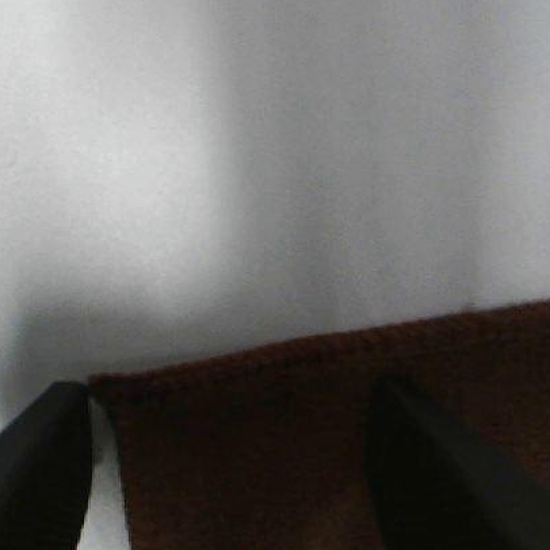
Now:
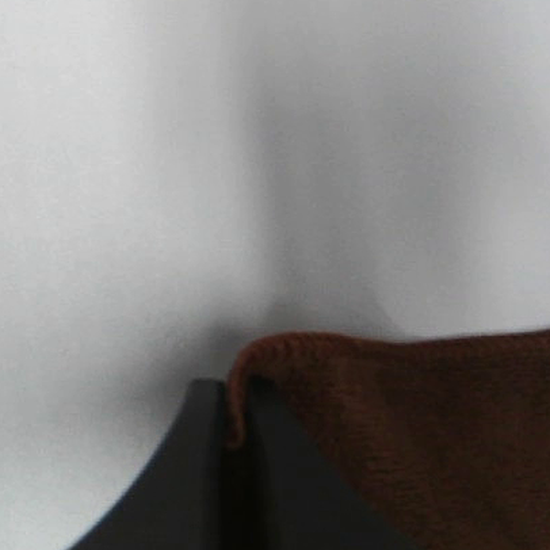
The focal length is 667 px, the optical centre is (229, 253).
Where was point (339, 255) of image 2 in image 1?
[365, 43]
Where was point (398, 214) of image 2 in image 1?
out of view
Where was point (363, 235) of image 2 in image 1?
[400, 15]
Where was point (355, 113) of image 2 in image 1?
out of view
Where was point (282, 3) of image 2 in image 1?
out of view
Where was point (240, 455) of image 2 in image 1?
on the gripper
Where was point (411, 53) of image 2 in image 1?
out of view
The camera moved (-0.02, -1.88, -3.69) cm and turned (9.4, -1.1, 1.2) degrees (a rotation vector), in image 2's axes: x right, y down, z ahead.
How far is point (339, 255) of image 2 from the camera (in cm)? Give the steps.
In image 1: (365, 43)
Lens distortion: small
With the camera's turn undone = (365, 43) rotated by (-9.4, 1.1, -1.2) degrees = (370, 155)
Disparity in y = 155 - 255 = -100 px
Pixels from centre = 155 - 253 = -98 px
Depth = (focal length · move down - pixels from centre · move ahead) / disparity = (667 · (-1.88) - (-98) · (-3.69)) / (-100) = (-1253.96 - 361.62) / (-100) = -1615.58 / (-100) = 16.2 cm
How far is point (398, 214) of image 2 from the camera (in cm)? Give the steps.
In image 1: out of view, so can't triangulate
Estimated depth ≈ 16.2 cm
